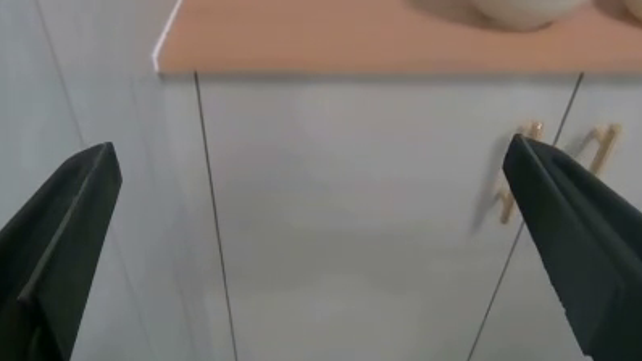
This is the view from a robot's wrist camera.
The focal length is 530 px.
Prompt: Which one is more in the foreground, the spot at pixel (299, 66) or the doors located at (358, 221)?
Response: the spot at pixel (299, 66)

Prompt: which one is more distant the spot at pixel (187, 247) or the spot at pixel (223, 31)
Response: the spot at pixel (187, 247)

Prompt: Range to the spot at pixel (125, 332), in inches?
Response: 17.0 inches

Prompt: Which is at a greater distance from the camera, the spot at pixel (20, 99) or the spot at pixel (386, 53)?
Response: the spot at pixel (386, 53)

Prompt: depth of the spot at pixel (12, 7)
Give it in inches.
Response: 9.7 inches

Prompt: distance the spot at pixel (125, 332) and the spot at pixel (299, 66)
Give it in inches.
Response: 11.3 inches

